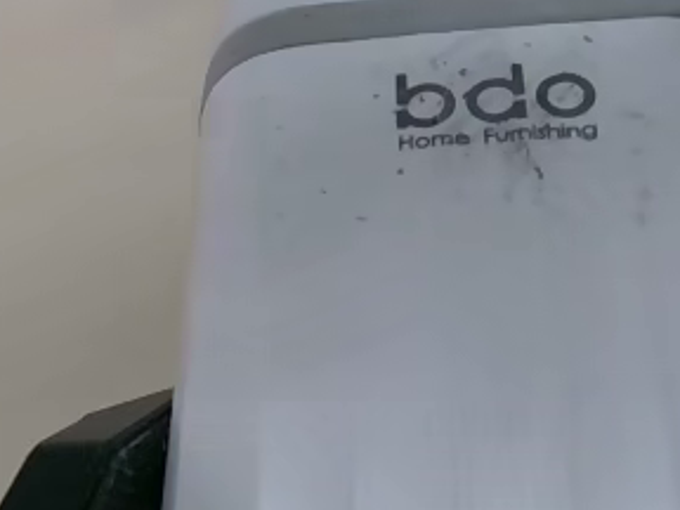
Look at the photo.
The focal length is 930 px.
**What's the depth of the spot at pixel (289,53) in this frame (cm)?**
about 10.0 cm

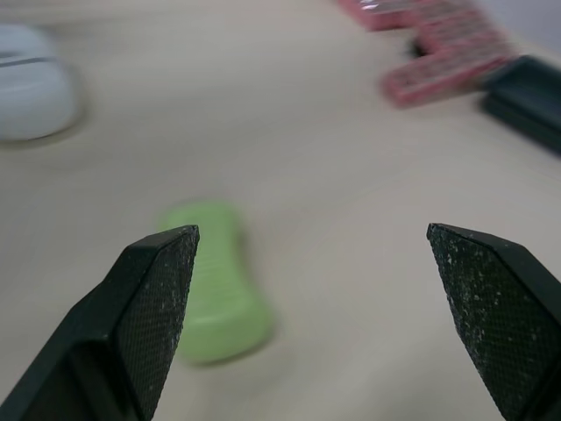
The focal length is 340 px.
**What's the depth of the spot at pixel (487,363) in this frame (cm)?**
about 7.6 cm

